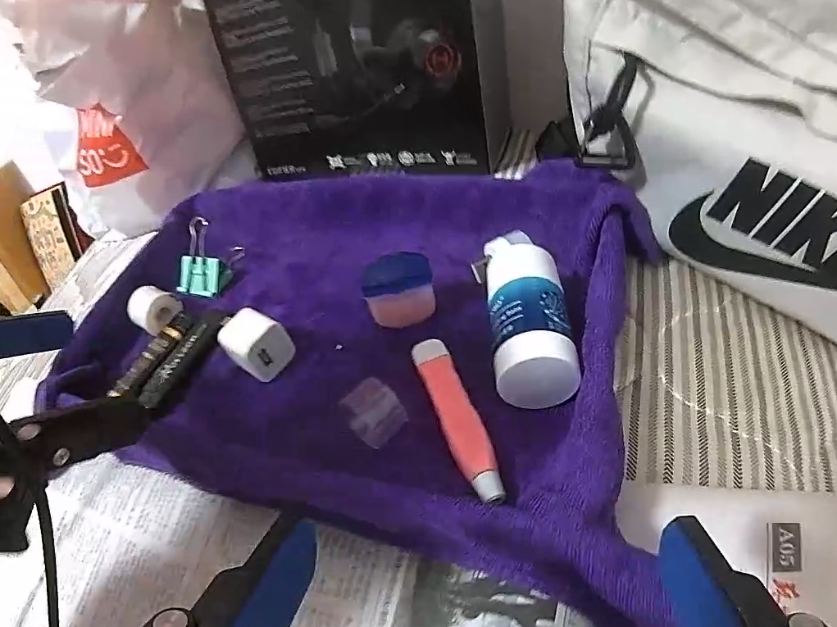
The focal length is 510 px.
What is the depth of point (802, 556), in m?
0.162
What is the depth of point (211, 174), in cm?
36.8
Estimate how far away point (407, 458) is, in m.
0.214
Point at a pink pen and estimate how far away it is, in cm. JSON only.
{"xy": [461, 424], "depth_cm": 20.8}
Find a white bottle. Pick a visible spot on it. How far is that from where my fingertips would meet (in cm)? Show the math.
Where the fingertips would meet: at (494, 527), depth ≈ 12.9 cm
White bottle: at (534, 362), depth ≈ 19.8 cm
Ahead = object depth - fingertip depth = 19.8 - 12.9 = 6.9 cm
Right of the fingertips ≈ 1.6 cm
Down from the fingertips ≈ -4.7 cm
Straight-line distance = √(ahead² + right² + down²) = √(6.9² + 1.6² + (-4.7)²) = 8.5 cm
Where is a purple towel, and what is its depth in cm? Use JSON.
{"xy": [511, 539], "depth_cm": 15.8}
